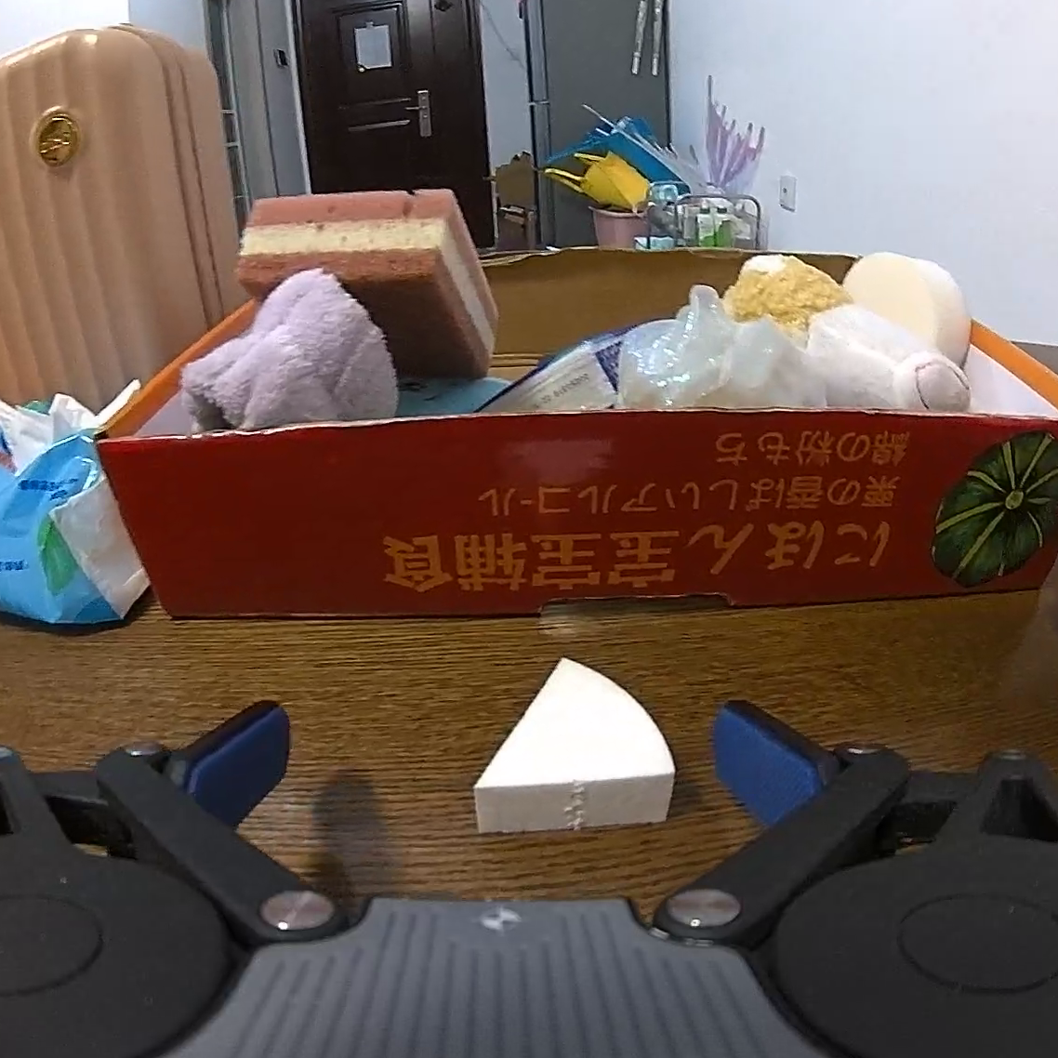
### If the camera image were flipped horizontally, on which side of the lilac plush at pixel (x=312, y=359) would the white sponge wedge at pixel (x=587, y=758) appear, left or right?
left

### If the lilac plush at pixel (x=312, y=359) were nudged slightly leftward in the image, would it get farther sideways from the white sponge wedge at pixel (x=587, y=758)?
yes

